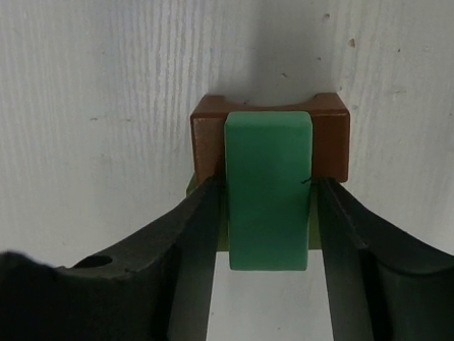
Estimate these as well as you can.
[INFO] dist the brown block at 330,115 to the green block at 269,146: 1.1 inches
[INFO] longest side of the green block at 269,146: 2.3 inches
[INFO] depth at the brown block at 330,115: 5.8 inches
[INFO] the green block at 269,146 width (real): 1.1 inches
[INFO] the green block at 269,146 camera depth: 5.3 inches
